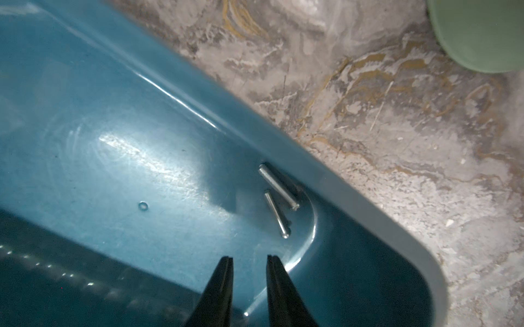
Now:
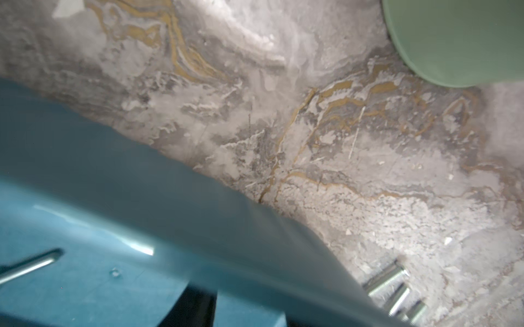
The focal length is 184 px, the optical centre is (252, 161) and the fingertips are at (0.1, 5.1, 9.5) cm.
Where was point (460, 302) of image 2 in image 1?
[451, 283]
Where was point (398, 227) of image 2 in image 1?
[405, 203]
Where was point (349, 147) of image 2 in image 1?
[372, 119]
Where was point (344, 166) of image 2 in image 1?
[365, 137]
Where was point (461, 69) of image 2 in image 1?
[492, 53]
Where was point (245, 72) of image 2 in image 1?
[287, 33]
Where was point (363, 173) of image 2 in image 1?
[380, 146]
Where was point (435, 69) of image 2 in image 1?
[467, 50]
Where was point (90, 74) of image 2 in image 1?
[148, 19]
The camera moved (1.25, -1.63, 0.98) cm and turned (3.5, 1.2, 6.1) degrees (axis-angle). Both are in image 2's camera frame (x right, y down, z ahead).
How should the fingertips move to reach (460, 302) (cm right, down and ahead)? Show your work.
Same point in image 1: (451, 283)
Lens distortion: small
Without the rotation = (451, 283) rotated by (-3.5, -1.2, -6.1) degrees = (463, 274)
Disparity in y = 274 - 302 = -28 px
Pixels from centre = 274 - 161 = 113 px
Depth = (focal length * move down - pixels from centre * move ahead) / disparity = (184 * (-1.63) - 113 * 0.98) / (-28) = (-299.92 - 110.74) / (-28) = -410.66 / (-28) = 14.7 cm
Right of the camera ≈ 16.8 cm
Down from the camera ≈ 10.5 cm
Offset = (right, down, depth) - fingertips = (16.8, 10.5, 14.7) - (0.1, 5.1, 9.5) = (16.7, 5.4, 5.2) cm
Would closing now pinch that exact spot? no
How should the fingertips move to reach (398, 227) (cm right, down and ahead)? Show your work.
Same point in image 1: (405, 203)
Lens distortion: small
Without the rotation = (405, 203) rotated by (-3.5, -1.2, -6.1) degrees = (405, 198)
Disparity in y = 198 - 227 = -29 px
Pixels from centre = 198 - 161 = 37 px
Depth = (focal length * move down - pixels from centre * move ahead) / disparity = (184 * (-1.63) - 37 * 0.98) / (-29) = (-299.92 - 36.26) / (-29) = -336.18 / (-29) = 11.6 cm
Right of the camera ≈ 9.3 cm
Down from the camera ≈ 3.9 cm
Offset = (right, down, depth) - fingertips = (9.3, 3.9, 11.6) - (0.1, 5.1, 9.5) = (9.2, -1.2, 2.1) cm
Would closing now pinch that exact spot? no
